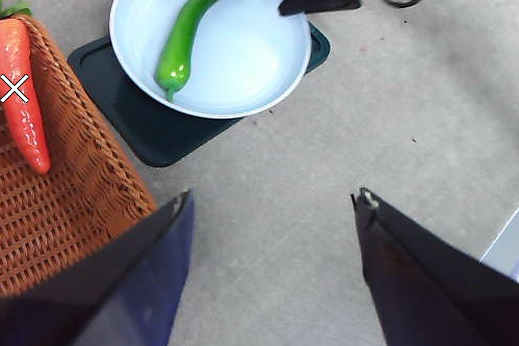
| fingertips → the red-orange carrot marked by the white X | 35.3 centimeters |
